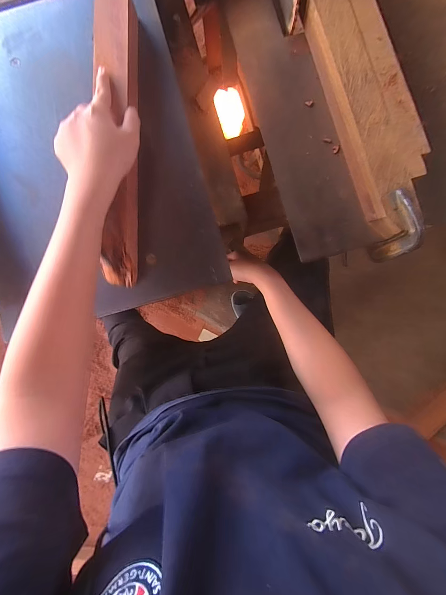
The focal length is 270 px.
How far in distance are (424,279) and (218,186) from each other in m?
1.035

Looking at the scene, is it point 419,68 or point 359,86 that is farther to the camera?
point 419,68

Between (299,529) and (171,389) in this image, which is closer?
(299,529)

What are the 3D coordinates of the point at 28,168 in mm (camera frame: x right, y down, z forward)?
(-280, -185, 388)

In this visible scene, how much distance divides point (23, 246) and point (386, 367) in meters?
1.175

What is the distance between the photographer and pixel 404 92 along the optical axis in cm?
38.1

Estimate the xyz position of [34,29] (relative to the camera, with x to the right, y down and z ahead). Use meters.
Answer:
(-0.287, -0.406, 0.409)

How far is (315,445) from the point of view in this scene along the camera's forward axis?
0.354 metres

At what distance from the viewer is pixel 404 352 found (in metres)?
1.042

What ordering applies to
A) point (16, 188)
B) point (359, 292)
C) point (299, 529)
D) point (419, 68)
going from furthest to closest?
point (359, 292) > point (419, 68) > point (16, 188) > point (299, 529)

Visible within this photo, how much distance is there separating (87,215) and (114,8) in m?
0.307

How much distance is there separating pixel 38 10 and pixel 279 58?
38.0 cm

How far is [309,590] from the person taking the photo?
0.175 m

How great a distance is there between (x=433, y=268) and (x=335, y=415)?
1045 mm

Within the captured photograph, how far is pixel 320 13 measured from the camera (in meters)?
0.399

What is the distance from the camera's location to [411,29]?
1.463ft

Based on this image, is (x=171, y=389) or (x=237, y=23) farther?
(x=237, y=23)

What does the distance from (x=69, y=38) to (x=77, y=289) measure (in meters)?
0.405

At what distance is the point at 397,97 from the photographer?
1.247 feet

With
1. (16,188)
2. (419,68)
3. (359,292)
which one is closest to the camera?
(16,188)

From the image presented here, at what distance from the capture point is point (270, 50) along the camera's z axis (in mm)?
452

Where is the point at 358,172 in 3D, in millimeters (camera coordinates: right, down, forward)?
(201, -184, 401)

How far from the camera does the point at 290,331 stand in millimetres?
419
